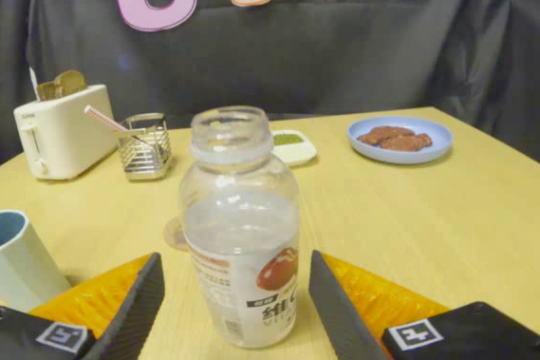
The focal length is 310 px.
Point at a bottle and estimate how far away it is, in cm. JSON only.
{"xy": [240, 214], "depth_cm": 13.0}
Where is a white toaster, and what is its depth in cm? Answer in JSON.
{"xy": [67, 141], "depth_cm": 47.5}
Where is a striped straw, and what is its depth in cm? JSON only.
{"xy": [92, 112], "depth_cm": 39.8}
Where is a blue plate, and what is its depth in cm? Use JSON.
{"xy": [421, 126], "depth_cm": 50.8}
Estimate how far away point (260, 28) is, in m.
0.776
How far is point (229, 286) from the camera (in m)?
0.137
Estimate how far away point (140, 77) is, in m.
0.872
